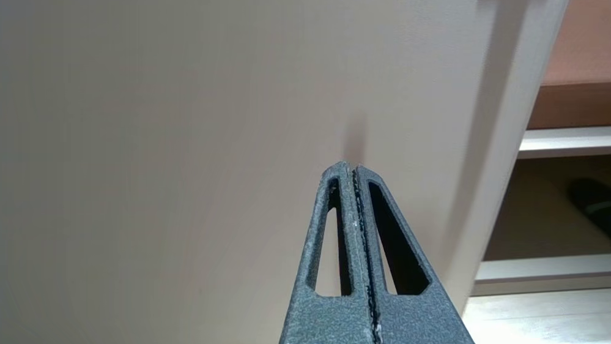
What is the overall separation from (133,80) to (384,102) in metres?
0.28

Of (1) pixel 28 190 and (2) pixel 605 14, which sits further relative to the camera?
(2) pixel 605 14

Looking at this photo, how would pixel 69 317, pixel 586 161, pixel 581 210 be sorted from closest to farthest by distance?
1. pixel 69 317
2. pixel 581 210
3. pixel 586 161

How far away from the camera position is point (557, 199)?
103.0cm

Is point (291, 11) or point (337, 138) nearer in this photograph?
point (291, 11)

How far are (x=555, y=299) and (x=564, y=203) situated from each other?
27.4 centimetres

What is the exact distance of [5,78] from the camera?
16.95 inches

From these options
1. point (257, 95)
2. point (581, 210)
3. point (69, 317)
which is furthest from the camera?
point (581, 210)

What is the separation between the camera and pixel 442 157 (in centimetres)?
52.9

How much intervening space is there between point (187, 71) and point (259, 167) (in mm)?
147

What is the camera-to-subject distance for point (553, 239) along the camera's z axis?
3.073 ft

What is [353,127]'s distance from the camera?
49.2 cm

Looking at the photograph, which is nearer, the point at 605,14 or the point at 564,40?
the point at 564,40

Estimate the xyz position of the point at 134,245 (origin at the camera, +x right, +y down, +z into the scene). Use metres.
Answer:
(-0.254, 0.108, 0.589)

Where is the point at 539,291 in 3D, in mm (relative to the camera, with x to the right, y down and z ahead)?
(540, 276, 890)

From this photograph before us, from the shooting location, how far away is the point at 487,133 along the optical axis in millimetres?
512

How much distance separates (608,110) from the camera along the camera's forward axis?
2.170 feet

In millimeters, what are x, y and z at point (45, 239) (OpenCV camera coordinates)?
(-373, 97, 572)

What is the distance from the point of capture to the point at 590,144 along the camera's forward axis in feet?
2.13

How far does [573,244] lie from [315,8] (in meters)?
0.88

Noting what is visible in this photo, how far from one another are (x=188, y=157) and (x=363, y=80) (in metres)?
0.23

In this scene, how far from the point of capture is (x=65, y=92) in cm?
44.3
